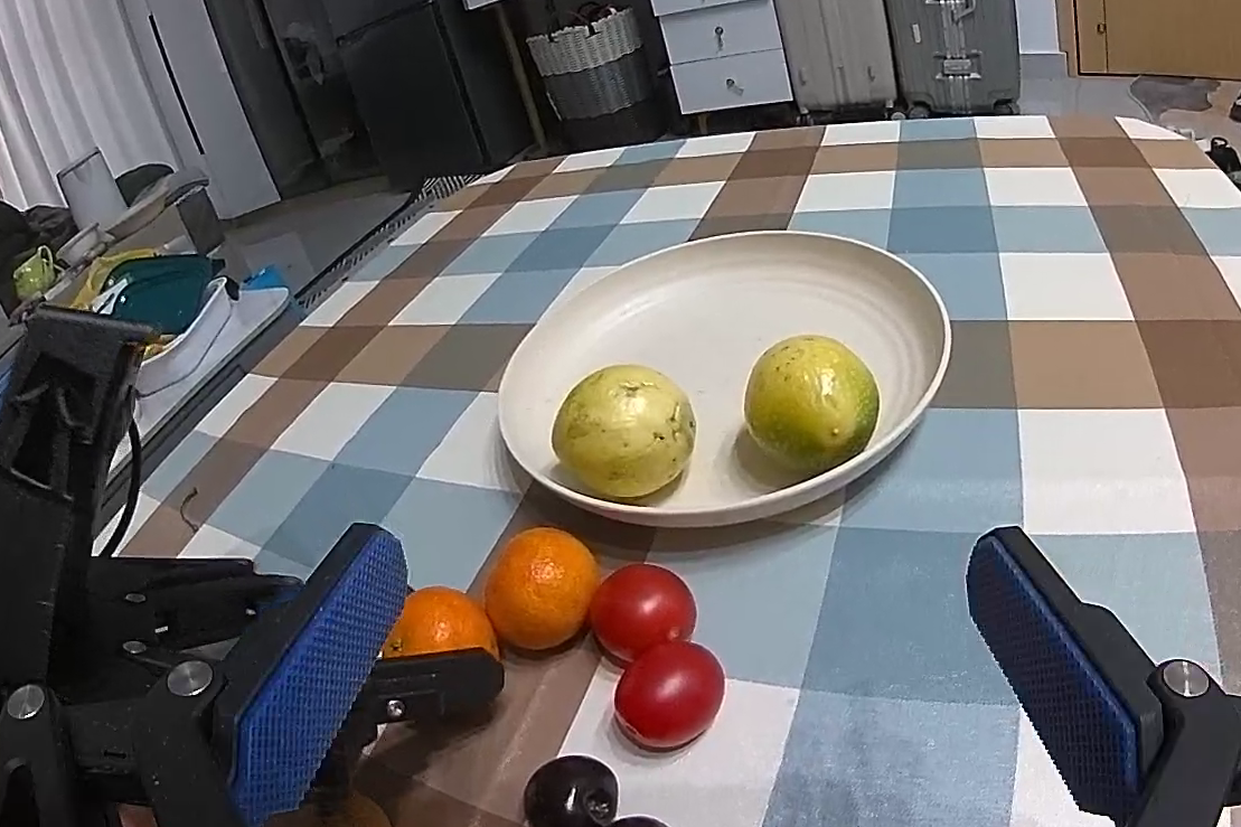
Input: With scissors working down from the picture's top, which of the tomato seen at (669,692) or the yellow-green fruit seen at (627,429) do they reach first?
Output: The yellow-green fruit.
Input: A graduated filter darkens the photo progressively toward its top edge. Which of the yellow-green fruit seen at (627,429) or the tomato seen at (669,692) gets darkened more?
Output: The yellow-green fruit.
